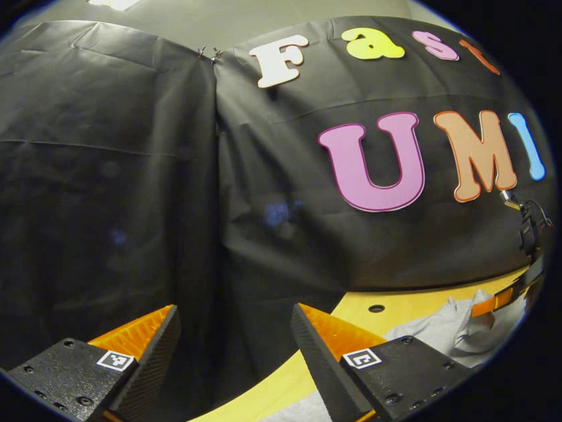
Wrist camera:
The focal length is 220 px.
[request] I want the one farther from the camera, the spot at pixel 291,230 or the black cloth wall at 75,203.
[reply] the spot at pixel 291,230
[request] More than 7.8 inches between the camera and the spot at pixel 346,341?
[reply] no
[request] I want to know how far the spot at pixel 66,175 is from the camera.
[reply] 9.7 inches
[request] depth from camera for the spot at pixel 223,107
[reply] 30.8 inches
